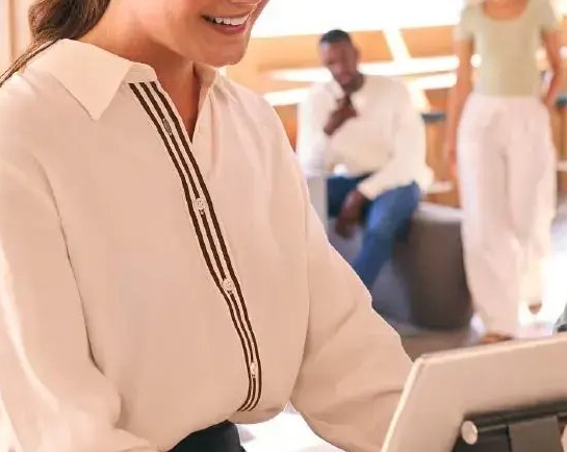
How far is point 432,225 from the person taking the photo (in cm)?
662

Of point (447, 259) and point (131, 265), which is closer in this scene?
point (131, 265)

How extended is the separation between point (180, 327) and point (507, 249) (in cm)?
490

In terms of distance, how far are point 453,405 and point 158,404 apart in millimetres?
378

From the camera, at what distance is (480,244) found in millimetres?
6480

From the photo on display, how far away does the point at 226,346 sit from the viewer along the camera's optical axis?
1.72 m

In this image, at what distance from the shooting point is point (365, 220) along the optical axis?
653 centimetres

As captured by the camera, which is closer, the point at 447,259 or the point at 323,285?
the point at 323,285

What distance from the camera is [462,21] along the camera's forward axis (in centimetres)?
685

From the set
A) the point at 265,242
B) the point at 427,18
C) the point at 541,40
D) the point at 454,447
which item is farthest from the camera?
the point at 427,18

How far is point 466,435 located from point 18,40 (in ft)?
9.37

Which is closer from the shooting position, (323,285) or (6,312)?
(6,312)

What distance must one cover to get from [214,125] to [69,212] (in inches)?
10.8

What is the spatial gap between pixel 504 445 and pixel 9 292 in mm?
514

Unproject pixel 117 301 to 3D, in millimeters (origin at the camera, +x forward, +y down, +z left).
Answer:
(1640, 79, 174)

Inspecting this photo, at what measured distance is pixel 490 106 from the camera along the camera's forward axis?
6647 mm

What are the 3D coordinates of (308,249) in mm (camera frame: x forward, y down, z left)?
(1899, 28, -30)

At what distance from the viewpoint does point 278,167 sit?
190 centimetres

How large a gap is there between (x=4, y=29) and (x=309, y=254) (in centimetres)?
240

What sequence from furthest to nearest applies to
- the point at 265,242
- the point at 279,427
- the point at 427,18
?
the point at 427,18
the point at 279,427
the point at 265,242

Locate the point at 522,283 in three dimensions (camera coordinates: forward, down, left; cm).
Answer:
(662, 24, -102)

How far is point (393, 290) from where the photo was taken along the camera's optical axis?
671 centimetres

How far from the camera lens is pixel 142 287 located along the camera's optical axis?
1.66 metres
